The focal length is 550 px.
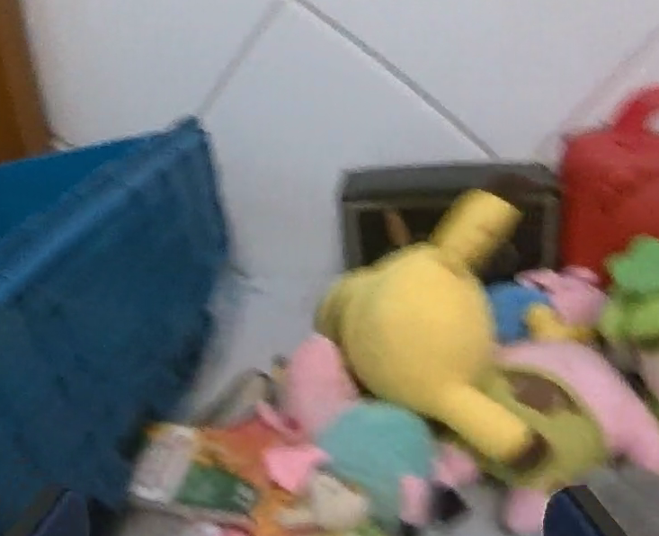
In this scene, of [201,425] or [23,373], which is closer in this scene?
[23,373]

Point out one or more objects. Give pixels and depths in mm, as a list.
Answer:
- dark box (419, 208): 664 mm
- yellow plush (419, 325): 428 mm
- teal-haired doll (374, 460): 421 mm

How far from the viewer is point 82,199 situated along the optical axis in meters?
0.420

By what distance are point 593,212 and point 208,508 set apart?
531 millimetres

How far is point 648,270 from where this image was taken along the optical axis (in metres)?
0.476

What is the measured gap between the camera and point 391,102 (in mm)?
756

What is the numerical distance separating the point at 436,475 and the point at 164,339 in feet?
0.907

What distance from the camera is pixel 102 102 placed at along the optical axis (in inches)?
32.29

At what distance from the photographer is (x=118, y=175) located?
469 mm

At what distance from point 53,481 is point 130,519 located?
0.163 m

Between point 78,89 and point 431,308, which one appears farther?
point 78,89

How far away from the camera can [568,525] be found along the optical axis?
0.301 feet

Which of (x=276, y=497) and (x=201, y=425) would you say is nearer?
(x=276, y=497)

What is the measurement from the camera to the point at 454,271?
0.440 metres

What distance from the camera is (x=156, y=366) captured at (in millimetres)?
490

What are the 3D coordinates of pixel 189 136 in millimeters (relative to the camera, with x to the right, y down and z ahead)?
(-156, -150, 597)

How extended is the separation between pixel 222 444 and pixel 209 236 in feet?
0.816

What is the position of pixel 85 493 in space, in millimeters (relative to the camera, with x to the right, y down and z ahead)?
(-188, 170, 371)
